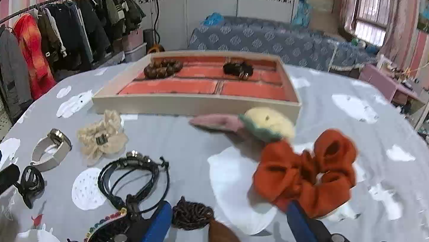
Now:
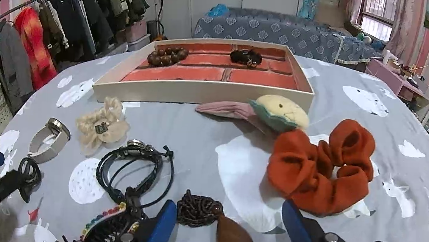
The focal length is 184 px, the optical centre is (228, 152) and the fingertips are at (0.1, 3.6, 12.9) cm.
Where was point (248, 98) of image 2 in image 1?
[237, 111]
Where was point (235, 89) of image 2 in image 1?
[225, 103]
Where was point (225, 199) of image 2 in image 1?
[216, 206]
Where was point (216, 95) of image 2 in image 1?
[209, 109]
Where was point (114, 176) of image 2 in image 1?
[115, 185]
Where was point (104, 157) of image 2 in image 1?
[105, 167]
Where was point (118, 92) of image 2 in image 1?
[116, 104]
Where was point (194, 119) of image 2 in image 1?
[188, 131]
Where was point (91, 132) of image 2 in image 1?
[92, 143]
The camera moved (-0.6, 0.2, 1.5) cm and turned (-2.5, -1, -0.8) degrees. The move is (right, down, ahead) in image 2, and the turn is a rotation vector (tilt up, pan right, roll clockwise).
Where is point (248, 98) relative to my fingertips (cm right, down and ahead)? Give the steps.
Same point in image 1: (237, 111)
Lens distortion: small
Corrected for the turn = (237, 111) rotated by (2.5, 1, 0.8) degrees = (241, 103)
Parallax in x = 241 − 248 = -7 px, too small to triangulate
Depth ≈ 21.6 cm
Right of the camera ≈ 2.4 cm
Down from the camera ≈ -6.5 cm
From the fingertips = (right, down, depth) − fingertips = (2.4, -6.5, 21.6) − (0.1, 3.6, 12.9) = (2.3, -10.1, 8.7) cm
Between the fingers? no
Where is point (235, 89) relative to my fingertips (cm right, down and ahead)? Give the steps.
Same point in image 1: (225, 103)
Lens distortion: small
Corrected for the turn = (225, 103) rotated by (2.5, 1, 0.8) degrees = (229, 94)
Parallax in x = 229 − 235 = -6 px, too small to triangulate
Depth ≈ 21.0 cm
Right of the camera ≈ 0.8 cm
Down from the camera ≈ -7.4 cm
From the fingertips = (right, down, depth) − fingertips = (0.8, -7.4, 21.0) − (0.1, 3.6, 12.9) = (0.7, -11.0, 8.1) cm
Between the fingers? no
